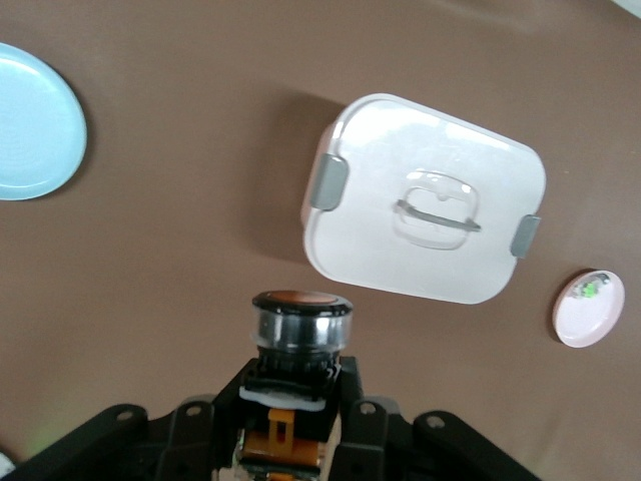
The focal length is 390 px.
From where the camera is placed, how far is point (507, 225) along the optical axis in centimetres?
54.8

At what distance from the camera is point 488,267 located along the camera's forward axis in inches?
22.10

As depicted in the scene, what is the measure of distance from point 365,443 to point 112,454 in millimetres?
64

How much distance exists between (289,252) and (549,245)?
0.53 meters

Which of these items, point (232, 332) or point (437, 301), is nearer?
point (232, 332)

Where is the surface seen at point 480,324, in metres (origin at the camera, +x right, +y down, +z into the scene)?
(0.320, 0.162, 0.789)

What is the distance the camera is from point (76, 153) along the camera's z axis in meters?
0.50

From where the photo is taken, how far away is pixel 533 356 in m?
0.86

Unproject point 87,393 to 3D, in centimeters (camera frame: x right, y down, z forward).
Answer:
(-37.2, 23.4, 60.7)

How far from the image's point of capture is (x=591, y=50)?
680 millimetres

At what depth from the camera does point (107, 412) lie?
11.2cm

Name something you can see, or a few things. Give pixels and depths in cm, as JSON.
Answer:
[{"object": "pink plate", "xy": [588, 312], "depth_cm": 84.8}, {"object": "orange switch", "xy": [299, 326], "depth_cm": 12.4}, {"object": "blue plate", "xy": [29, 119], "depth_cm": 48.6}]

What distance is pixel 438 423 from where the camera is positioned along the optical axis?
0.356 feet

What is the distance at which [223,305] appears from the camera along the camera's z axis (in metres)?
0.63

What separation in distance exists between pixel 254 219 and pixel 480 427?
27.67 inches

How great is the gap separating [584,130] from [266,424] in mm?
833

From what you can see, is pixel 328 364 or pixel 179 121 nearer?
pixel 328 364

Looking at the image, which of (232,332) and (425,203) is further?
(232,332)
